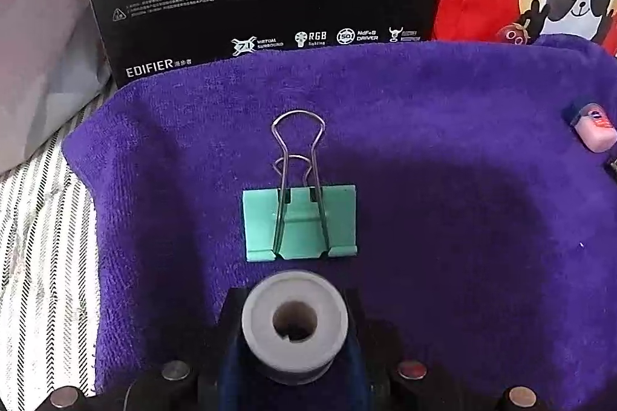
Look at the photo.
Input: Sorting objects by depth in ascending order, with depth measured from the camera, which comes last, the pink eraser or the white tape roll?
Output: The pink eraser.
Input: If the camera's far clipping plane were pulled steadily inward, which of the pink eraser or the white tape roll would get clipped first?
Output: The pink eraser.
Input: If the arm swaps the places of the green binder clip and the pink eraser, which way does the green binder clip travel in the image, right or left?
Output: Right.
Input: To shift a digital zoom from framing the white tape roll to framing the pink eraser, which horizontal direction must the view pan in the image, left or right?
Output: Right.
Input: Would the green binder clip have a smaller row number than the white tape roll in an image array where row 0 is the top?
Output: Yes.
